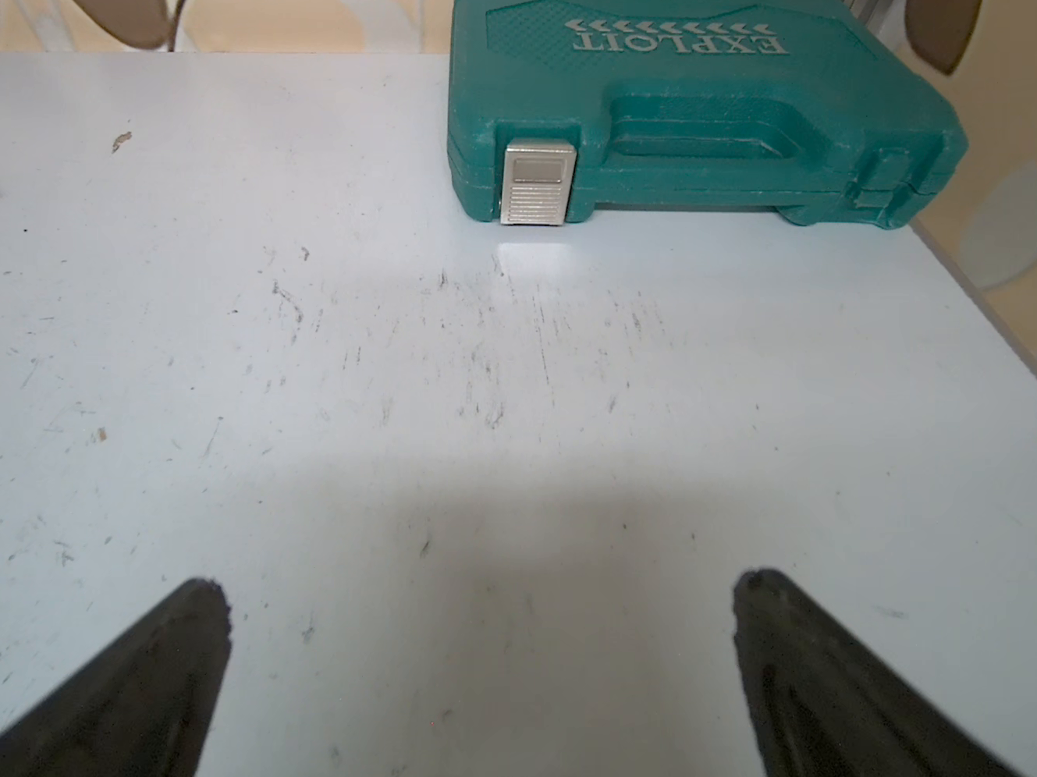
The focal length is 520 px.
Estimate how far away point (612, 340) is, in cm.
22.8
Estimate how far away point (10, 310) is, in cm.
22.9
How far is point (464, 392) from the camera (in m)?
0.210
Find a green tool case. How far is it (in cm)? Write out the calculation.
Pixel: (665, 92)
Edge pixels: (449, 93), (950, 106)
Size in pixels = sqrt((950 - 449)^2 + (106 - 93)^2) = 501 px
True size ≈ 24.7 cm
Depth = focal length * true size / size in pixels = 520 * 24.7 / 501 = 25.6 cm
